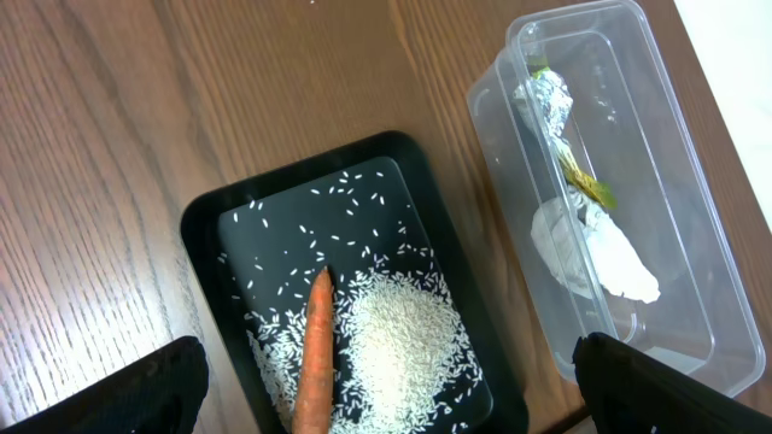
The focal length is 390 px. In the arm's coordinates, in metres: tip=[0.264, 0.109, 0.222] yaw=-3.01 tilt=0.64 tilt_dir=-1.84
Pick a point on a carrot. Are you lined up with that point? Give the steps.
Carrot: pixel (315, 389)
Going straight down, the gripper lands at: (307, 292)
Offset right in the image ≈ 0.007 m
Offset up in the image ≈ -0.070 m
Image right, in the arm's axes = (cos(yaw), sin(yaw)) = (cos(-3.01), sin(-3.01)) = (-0.991, -0.131)
Image up, in the arm's axes = (-sin(yaw), cos(yaw)) = (0.131, -0.991)
Move = offset right × image right + offset up × image up = 0.007 × (-0.991, -0.131) + (-0.070) × (0.131, -0.991) = (-0.016, 0.068) m
New position = tip + move = (0.264, 0.109) + (-0.016, 0.068) = (0.248, 0.177) m
Length of the move = √((-0.016)² + 0.068²) = 0.070 m
Lined up (within 0.02 m)? 0.070 ≥ 0.02, so no
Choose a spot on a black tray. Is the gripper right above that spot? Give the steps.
Black tray: pixel (387, 156)
Going straight down, the gripper lands at: (307, 292)
Offset right in the image ≈ 0.064 m
Offset up in the image ≈ 0.116 m
Image right, in the arm's axes = (cos(yaw), sin(yaw)) = (cos(-3.01), sin(-3.01)) = (-0.991, -0.131)
Image up, in the arm's axes = (-sin(yaw), cos(yaw)) = (0.131, -0.991)
Move = offset right × image right + offset up × image up = 0.064 × (-0.991, -0.131) + 0.116 × (0.131, -0.991) = (-0.048, -0.123) m
New position = tip + move = (0.264, 0.109) + (-0.048, -0.123) = (0.216, -0.014) m
Length of the move = √((-0.048)² + (-0.123)²) = 0.132 m
Lined up (within 0.02 m)? 0.132 ≥ 0.02, so no
